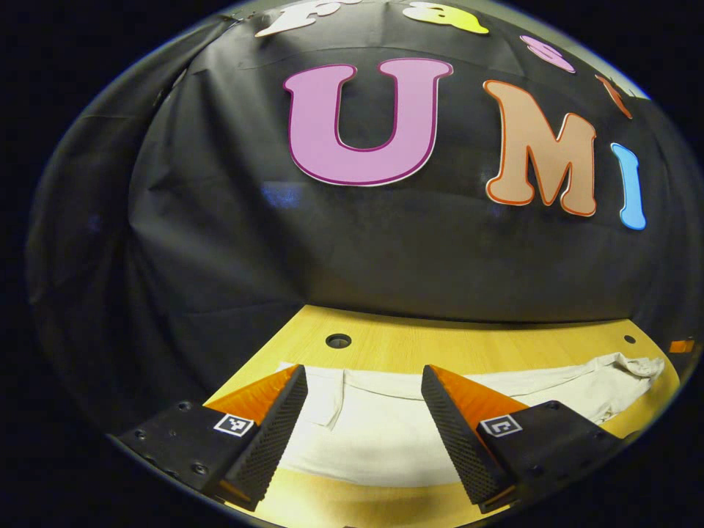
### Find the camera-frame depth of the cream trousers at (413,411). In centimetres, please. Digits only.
26.8

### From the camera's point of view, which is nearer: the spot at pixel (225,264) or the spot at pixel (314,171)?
spot at pixel (314,171)

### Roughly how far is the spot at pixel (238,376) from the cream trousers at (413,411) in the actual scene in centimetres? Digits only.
29.9

